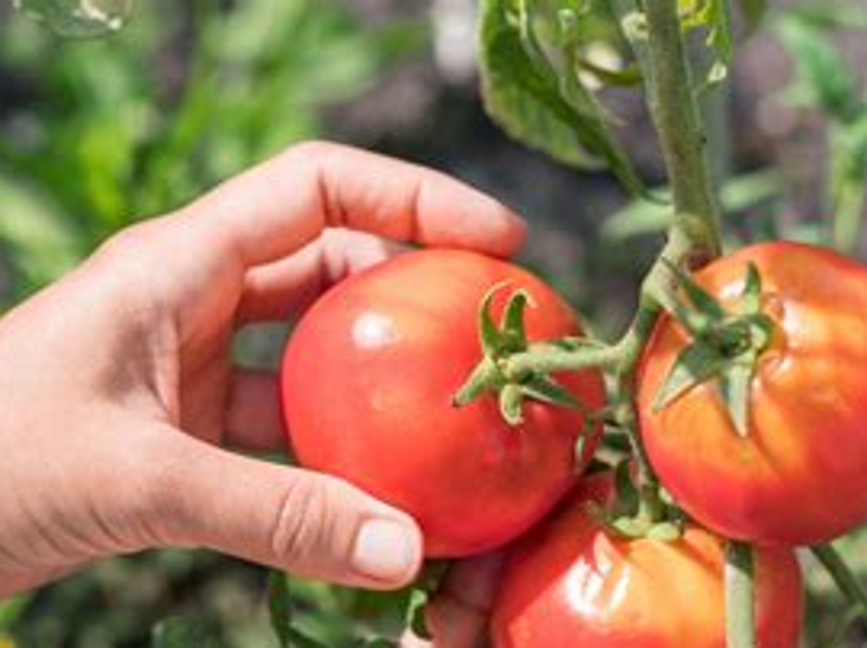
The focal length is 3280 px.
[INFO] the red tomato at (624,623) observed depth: 30 inches
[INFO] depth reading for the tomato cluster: 28 inches
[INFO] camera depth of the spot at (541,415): 30 inches
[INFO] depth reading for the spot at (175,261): 32 inches
